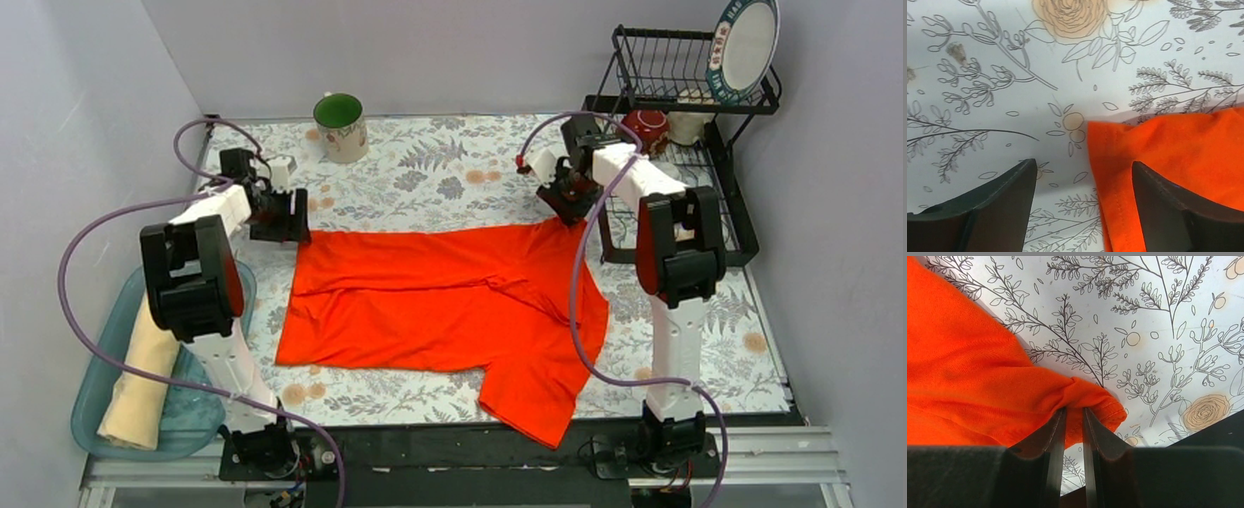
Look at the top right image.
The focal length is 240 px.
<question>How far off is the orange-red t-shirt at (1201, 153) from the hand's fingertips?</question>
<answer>0.080 m</answer>
